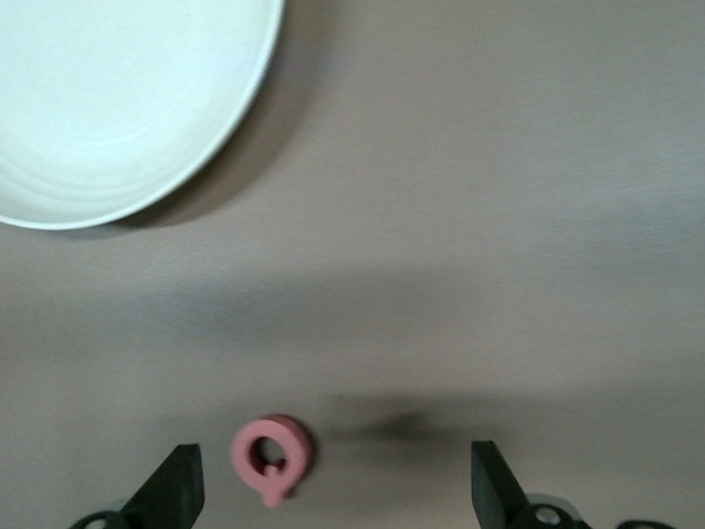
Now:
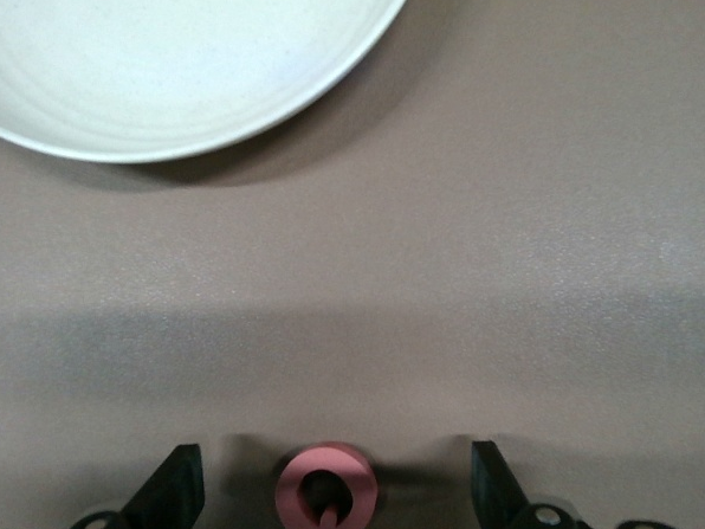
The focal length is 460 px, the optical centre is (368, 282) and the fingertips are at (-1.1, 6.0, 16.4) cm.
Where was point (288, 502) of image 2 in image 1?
[240, 459]
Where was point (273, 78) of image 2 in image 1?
[188, 134]
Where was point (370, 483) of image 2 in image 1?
[302, 444]
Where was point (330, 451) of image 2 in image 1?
[269, 423]
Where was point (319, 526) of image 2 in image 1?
[265, 475]
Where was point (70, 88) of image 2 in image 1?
[40, 163]
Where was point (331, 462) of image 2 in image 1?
[270, 431]
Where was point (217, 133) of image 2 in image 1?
[151, 188]
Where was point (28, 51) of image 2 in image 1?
[6, 138]
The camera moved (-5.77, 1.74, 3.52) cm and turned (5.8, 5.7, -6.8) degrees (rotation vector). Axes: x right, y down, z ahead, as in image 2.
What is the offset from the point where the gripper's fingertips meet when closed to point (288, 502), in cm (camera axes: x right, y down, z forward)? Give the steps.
Same point in image 1: (240, 459)
Lens distortion: small
With the camera's turn undone = (240, 459) rotated by (-5.8, -5.7, 6.8) degrees = (157, 502)
Shift in x = 157 − 288 = -131 px
Pixels from centre = 157 − 368 = -211 px
Depth = (focal length × move right − pixels from centre × move ahead) / shift = (460 × (-5.77) − (-211) × 3.52) / (-131) = (-2654.2 − (-742.72)) / (-131) = -1911.48 / (-131) = 14.6 cm
Right of the camera = (x − centre x) × depth / focal length = (288 − 368) × 14.6 / 460 = -2.5 cm
Down from the camera = (y − centre y) × depth / focal length = (502 − 282) × 14.6 / 460 = 7.0 cm
Offset = (right, down, depth) − fingertips = (-2.5, 7.0, 14.6) − (-1.1, 6.0, 16.4) = (-1.4, 1.0, -1.8) cm
Would closing now pinch that exact spot? yes
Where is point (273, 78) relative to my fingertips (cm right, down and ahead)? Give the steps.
Same point in image 1: (188, 134)
Lens distortion: small
With the camera's turn undone = (188, 134) rotated by (-5.8, -5.7, 6.8) degrees = (156, 156)
Shift in x = 156 − 273 = -117 px
Pixels from centre = 156 − 368 = -212 px
Depth = (focal length × move right − pixels from centre × move ahead) / shift = (460 × (-5.77) − (-212) × 3.52) / (-117) = (-2654.2 − (-746.24)) / (-117) = -1907.96 / (-117) = 16.3 cm
Right of the camera = (x − centre x) × depth / focal length = (273 − 368) × 16.3 / 460 = -3.4 cm
Down from the camera = (y − centre y) × depth / focal length = (78 − 282) × 16.3 / 460 = -7.2 cm
Offset = (right, down, depth) − fingertips = (-3.4, -7.2, 16.3) − (-1.1, 6.0, 16.4) = (-2.3, -13.2, -0.1) cm
Would closing now pinch that exact spot? no
